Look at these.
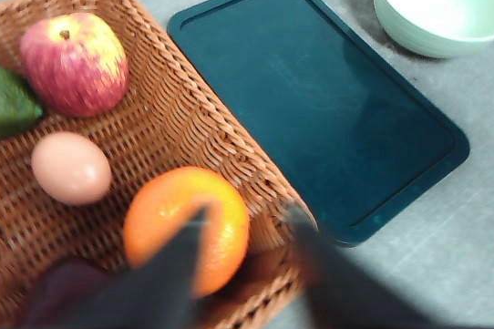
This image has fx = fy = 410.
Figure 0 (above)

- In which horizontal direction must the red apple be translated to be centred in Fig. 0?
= right
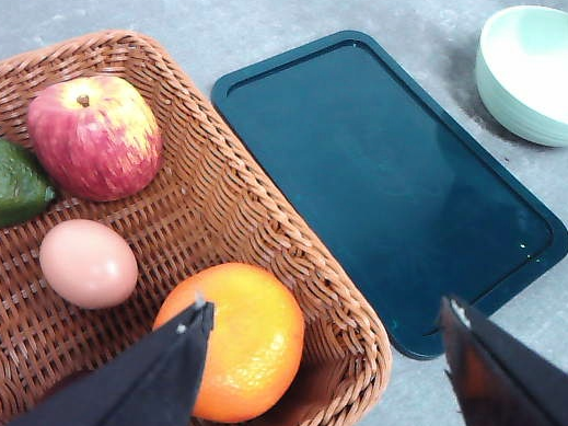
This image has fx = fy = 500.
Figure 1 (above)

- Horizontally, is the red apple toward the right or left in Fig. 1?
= left
